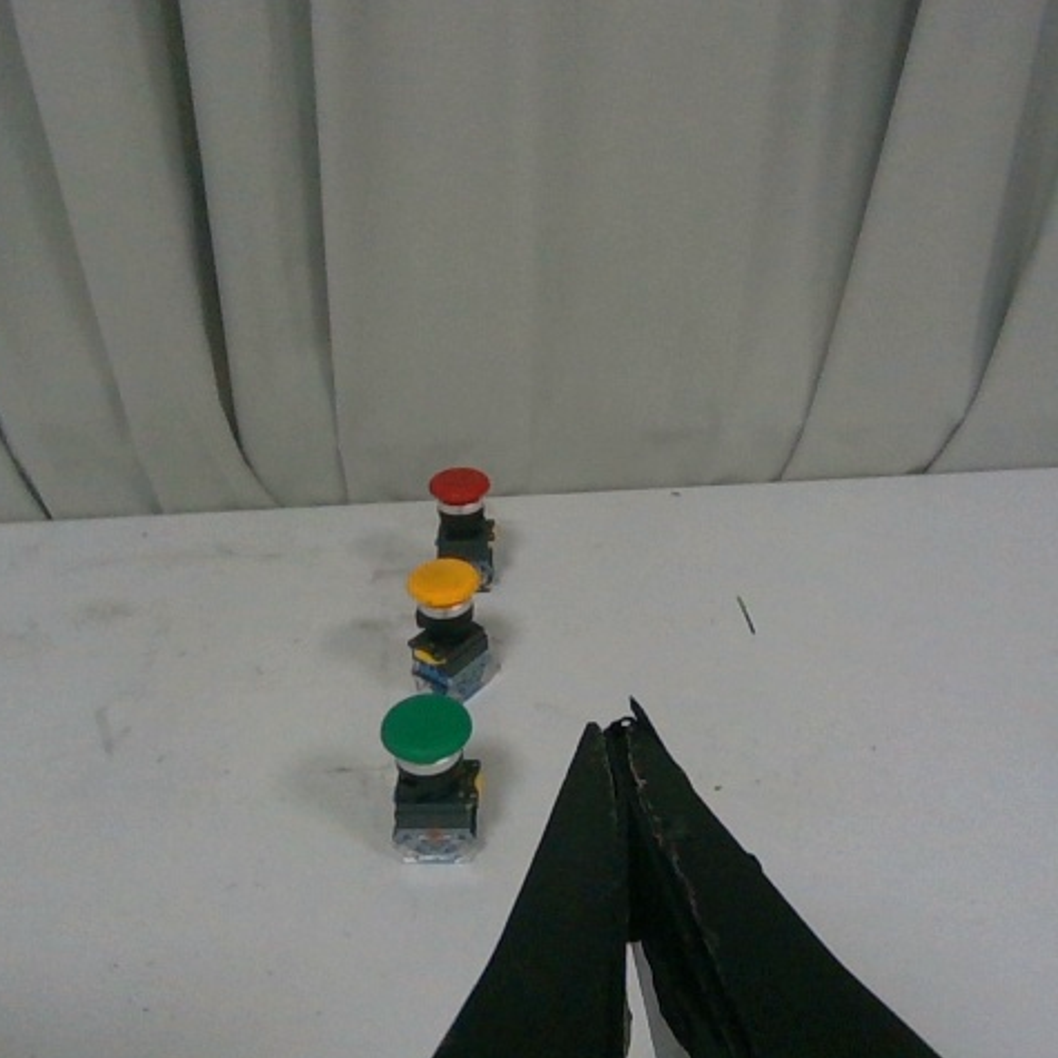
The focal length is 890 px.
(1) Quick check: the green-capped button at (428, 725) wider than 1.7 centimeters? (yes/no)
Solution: Yes
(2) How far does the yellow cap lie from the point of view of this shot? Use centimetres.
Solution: Approximately 45.7 centimeters.
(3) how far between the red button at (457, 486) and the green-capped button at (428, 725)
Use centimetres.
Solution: ~21.1 centimeters
